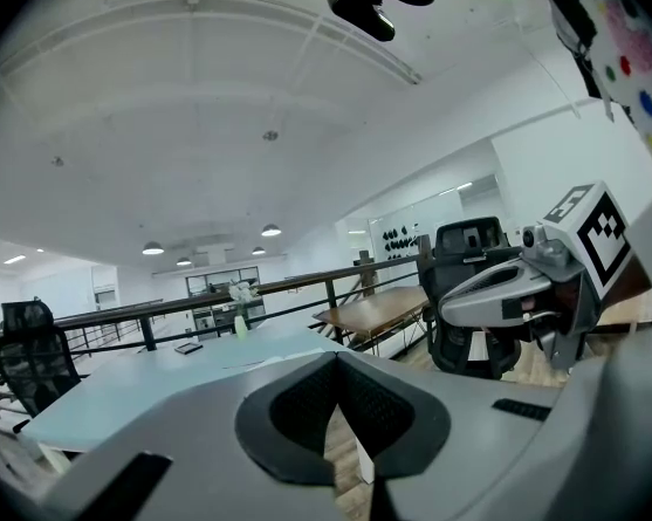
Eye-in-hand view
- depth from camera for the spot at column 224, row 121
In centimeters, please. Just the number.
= 213.5
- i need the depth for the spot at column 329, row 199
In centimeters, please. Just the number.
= 384.8
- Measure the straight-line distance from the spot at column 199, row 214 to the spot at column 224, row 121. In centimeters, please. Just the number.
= 282.1
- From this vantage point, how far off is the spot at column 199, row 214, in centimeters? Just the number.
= 412.2
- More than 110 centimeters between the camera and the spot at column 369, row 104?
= Yes.
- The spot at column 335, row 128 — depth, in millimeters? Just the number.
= 2791
